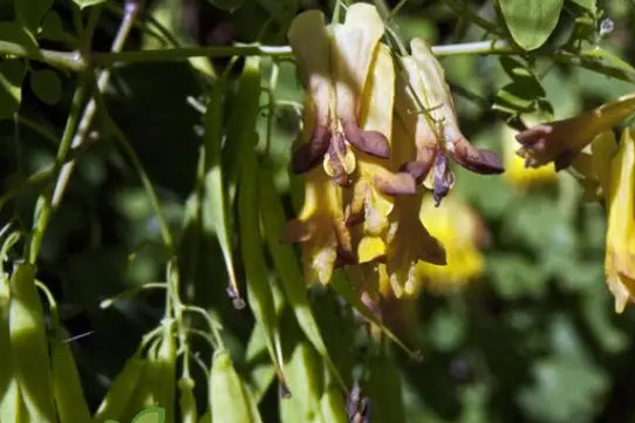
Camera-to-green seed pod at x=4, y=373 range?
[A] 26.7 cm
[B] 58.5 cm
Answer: A
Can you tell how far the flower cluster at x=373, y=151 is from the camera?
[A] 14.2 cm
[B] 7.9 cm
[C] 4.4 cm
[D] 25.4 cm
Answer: D
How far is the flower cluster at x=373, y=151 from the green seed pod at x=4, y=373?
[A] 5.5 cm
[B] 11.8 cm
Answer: A
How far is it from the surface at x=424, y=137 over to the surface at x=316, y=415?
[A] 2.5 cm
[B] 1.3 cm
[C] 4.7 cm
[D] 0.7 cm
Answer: C
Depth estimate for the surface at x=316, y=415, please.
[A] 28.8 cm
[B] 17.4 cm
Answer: A
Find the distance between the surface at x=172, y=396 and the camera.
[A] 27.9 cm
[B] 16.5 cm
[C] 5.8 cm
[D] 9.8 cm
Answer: A
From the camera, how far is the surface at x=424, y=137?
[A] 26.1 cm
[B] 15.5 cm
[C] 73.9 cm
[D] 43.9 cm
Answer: A
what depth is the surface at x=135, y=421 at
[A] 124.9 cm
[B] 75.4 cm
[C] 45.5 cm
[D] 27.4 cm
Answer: D
